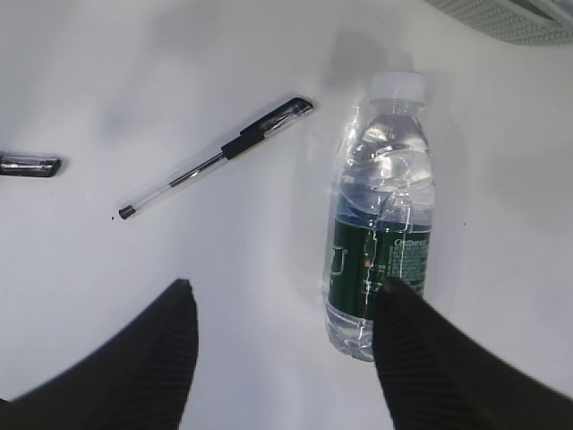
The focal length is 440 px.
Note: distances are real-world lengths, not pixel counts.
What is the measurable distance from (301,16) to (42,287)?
0.853ft

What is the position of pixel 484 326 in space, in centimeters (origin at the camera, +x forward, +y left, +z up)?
(32.3, -14.3, -9.4)

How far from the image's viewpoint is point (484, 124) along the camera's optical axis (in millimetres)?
307

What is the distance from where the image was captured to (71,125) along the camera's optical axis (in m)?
0.30

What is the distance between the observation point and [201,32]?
0.29 meters

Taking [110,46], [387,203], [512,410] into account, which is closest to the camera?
[512,410]

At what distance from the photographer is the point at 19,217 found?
0.31m

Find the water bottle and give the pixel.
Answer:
[381, 210]

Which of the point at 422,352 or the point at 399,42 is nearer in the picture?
the point at 422,352

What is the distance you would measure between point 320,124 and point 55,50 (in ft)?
0.60

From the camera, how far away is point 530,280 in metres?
0.32

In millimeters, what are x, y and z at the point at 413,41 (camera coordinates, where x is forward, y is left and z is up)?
(299, -84, 106)

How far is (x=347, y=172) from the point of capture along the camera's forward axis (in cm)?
27.7

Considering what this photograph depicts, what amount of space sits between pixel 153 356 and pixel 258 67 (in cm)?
24.6

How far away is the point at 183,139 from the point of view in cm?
30.3

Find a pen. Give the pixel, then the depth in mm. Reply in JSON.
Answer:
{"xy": [215, 158], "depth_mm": 301}

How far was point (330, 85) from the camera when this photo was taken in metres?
0.30

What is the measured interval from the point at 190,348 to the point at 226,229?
0.20 metres

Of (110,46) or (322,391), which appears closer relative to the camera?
(110,46)
